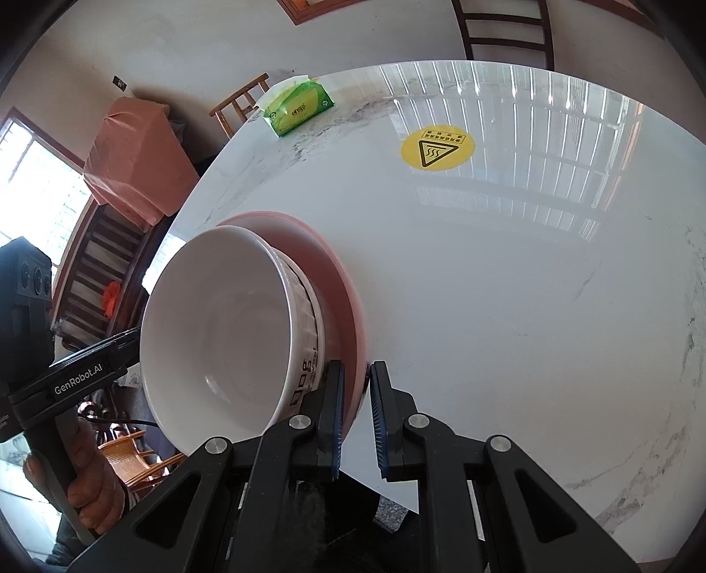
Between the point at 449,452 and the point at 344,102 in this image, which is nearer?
the point at 449,452

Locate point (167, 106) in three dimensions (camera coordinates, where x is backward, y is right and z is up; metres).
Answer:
(-1.391, -1.495, 1.566)

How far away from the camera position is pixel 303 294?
11.2 cm

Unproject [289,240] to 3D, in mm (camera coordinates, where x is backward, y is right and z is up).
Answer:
(-140, -34, 31)

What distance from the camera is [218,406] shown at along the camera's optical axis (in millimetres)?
141

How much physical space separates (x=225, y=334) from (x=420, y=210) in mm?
226

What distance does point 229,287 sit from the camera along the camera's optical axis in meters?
0.153

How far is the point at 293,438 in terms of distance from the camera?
0.232 feet

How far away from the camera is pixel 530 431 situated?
0.533 feet

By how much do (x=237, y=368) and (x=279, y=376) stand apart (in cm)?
3.1

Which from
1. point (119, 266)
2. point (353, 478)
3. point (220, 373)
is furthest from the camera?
point (119, 266)

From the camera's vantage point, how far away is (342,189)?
33.6 cm

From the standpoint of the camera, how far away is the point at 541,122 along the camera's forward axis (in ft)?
0.808

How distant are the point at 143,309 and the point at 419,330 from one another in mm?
2544

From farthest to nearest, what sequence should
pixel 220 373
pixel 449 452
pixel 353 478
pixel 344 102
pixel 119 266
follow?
pixel 119 266 → pixel 344 102 → pixel 353 478 → pixel 220 373 → pixel 449 452

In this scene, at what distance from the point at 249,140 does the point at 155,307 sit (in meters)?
0.586

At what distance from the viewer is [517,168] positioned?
24.3 cm

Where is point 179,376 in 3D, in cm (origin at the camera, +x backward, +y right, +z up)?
(-13.8, -10.6, -4.7)

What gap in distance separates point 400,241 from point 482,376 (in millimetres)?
154

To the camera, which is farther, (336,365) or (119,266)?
(119,266)

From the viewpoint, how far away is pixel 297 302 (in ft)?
0.334

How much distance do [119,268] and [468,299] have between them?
2.998 metres

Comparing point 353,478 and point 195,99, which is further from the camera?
point 195,99
